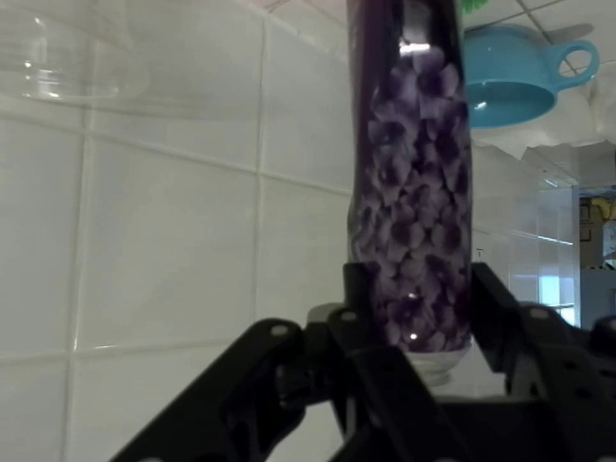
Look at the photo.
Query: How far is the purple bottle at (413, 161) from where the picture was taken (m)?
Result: 0.150
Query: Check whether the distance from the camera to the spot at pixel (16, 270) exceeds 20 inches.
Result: No.
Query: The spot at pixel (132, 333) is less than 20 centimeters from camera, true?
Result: No.
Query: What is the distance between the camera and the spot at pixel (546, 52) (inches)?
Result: 12.3
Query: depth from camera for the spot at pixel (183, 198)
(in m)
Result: 0.281
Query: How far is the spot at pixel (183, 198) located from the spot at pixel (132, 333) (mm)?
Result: 81
